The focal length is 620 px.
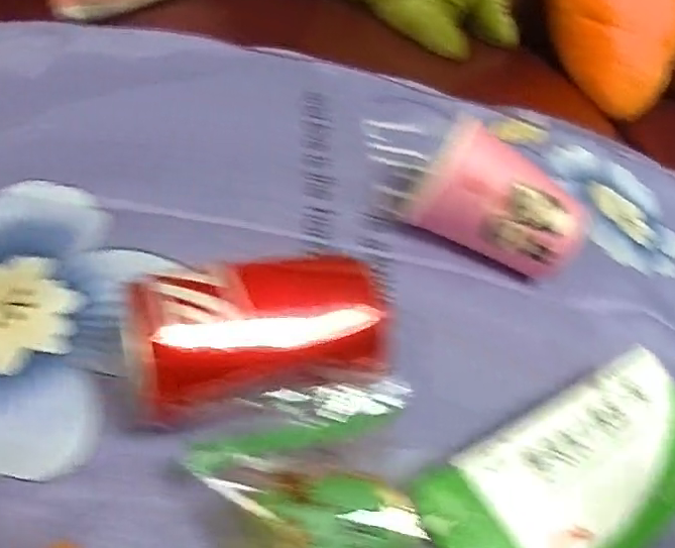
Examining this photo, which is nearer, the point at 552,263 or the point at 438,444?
the point at 438,444

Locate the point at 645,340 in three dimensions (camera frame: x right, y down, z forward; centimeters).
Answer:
(18.5, 3.4, 34.1)

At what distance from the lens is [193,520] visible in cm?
20.6

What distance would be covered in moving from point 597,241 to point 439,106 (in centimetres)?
15.6

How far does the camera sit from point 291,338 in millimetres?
212

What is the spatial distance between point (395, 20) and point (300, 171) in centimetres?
40.8

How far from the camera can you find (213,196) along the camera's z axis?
32.9 cm

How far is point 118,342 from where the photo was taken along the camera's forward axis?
252 mm

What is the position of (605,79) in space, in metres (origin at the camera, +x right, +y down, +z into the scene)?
(0.369, -0.291, 0.795)

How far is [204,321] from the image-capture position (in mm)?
202

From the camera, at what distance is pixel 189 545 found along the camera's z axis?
19.9cm

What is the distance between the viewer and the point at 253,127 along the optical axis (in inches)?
15.06

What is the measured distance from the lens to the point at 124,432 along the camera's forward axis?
0.734 ft

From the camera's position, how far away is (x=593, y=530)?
20.6 centimetres

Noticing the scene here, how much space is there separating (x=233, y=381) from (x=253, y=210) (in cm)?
14.2

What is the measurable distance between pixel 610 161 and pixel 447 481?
1.261ft

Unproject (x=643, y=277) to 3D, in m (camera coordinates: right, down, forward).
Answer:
(0.207, -0.005, 0.388)

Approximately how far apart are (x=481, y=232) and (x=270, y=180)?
0.121m

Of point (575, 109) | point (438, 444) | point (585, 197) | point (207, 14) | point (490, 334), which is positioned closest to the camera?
point (438, 444)

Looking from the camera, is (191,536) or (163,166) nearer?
(191,536)

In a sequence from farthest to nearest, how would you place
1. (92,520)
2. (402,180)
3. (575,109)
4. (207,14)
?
(575,109), (207,14), (402,180), (92,520)

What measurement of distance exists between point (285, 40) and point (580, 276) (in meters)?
0.421

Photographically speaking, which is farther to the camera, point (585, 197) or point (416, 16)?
point (416, 16)
